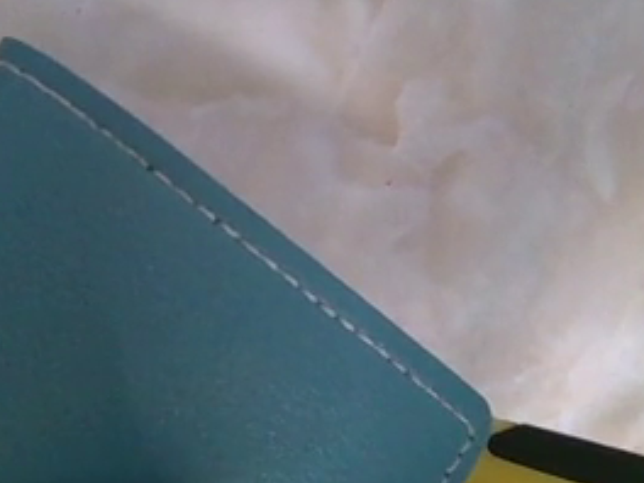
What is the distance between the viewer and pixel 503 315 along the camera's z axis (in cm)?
18.7

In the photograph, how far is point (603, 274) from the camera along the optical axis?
209 millimetres

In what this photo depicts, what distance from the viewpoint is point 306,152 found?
135 mm

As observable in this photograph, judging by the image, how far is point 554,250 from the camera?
193mm

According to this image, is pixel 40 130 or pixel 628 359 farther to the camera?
pixel 628 359

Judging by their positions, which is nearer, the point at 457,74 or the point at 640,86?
the point at 457,74

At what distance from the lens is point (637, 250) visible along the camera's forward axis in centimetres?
21.7

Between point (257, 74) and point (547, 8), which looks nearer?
point (257, 74)

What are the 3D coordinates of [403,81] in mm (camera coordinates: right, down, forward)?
(12, -24, 145)

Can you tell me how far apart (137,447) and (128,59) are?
1.73 inches

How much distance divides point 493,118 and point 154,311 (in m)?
0.09

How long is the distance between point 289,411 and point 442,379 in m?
0.02

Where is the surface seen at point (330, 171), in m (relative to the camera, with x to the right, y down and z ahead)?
(0.001, -0.010, 0.140)

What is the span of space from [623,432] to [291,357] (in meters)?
0.16

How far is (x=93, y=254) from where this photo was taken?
9.0cm

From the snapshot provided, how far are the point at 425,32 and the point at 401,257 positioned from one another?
3.6cm

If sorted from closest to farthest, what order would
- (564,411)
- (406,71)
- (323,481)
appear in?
(323,481), (406,71), (564,411)

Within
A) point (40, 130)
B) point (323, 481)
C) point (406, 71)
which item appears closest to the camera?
point (40, 130)

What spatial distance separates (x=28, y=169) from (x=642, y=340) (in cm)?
17.8

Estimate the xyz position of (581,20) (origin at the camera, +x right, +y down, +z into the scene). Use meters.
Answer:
(0.044, -0.038, 0.175)

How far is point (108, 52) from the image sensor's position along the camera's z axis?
10.6 centimetres

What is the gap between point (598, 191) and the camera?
19.7cm

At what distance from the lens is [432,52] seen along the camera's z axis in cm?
14.8
